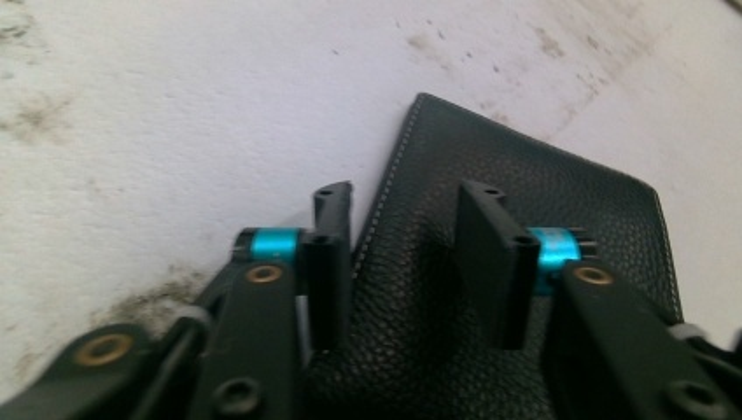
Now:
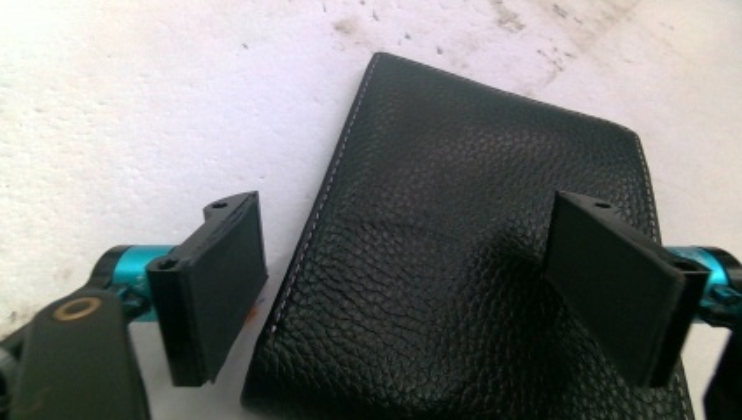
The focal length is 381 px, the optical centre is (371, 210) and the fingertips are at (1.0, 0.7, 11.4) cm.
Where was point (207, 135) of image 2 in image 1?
[311, 127]
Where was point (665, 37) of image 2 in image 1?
[680, 71]
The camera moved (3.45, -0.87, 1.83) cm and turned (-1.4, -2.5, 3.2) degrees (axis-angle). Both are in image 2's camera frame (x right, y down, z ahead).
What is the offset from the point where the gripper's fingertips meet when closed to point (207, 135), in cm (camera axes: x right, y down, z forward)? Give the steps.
Same point in image 1: (311, 127)
Lens distortion: small
Without the rotation = (311, 127) rotated by (1.4, 2.5, -3.2) degrees = (323, 121)
Shift in x = 323 − 207 = 116 px
Pixels from centre = 323 − 371 = -48 px
Depth = (focal length × move right − pixels from centre × move ahead) ÷ shift = (381 × 3.45 − (-48) × 1.83) ÷ 116 = (1314.45 − (-87.84)) ÷ 116 = 1402.29 ÷ 116 = 12.1 cm
Right of the camera = (x − centre x) × depth ÷ focal length = (207 − 371) × 12.1 ÷ 381 = -5.2 cm
Down from the camera = (y − centre y) × depth ÷ focal length = (135 − 210) × 12.1 ÷ 381 = -2.4 cm
From the fingertips = (right, down, depth) − fingertips = (-5.2, -2.4, 12.1) − (1.0, 0.7, 11.4) = (-6.2, -3.1, 0.7) cm
Between the fingers? no
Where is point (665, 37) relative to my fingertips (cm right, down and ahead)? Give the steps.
Same point in image 1: (680, 71)
Lens distortion: small
Without the rotation = (680, 71) rotated by (1.4, 2.5, -3.2) degrees = (703, 37)
Shift in x = 703 − 665 = 38 px
Pixels from centre = 703 − 371 = 332 px
Depth = (focal length × move right − pixels from centre × move ahead) ÷ shift = (381 × 3.45 − 332 × 1.83) ÷ 38 = (1314.45 − 607.56) ÷ 38 = 706.89 ÷ 38 = 18.6 cm
Right of the camera ≈ 14.6 cm
Down from the camera ≈ -8.5 cm
From the fingertips = (right, down, depth) − fingertips = (14.6, -8.5, 18.6) − (1.0, 0.7, 11.4) = (13.6, -9.2, 7.2) cm
Between the fingers? no
